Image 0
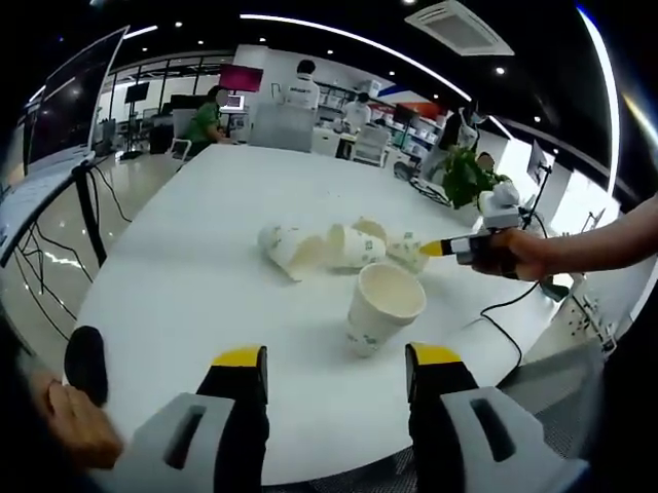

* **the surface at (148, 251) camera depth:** 264mm.
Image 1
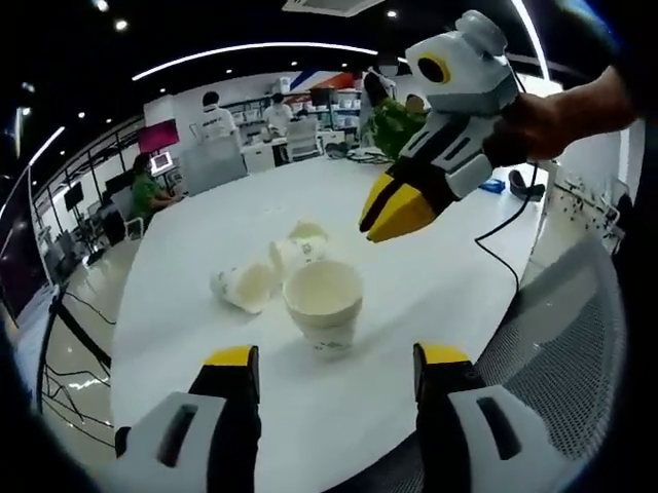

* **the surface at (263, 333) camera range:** 277mm.
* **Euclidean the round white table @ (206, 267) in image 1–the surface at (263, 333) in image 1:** 243mm.
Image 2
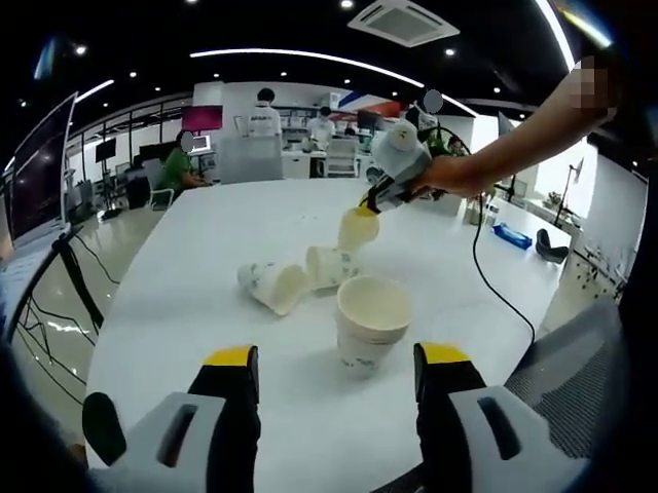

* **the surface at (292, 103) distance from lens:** 4260mm.
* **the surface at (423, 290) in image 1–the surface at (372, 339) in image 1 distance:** 118mm.
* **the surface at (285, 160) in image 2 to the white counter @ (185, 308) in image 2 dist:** 2729mm.
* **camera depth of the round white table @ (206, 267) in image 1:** 417mm.
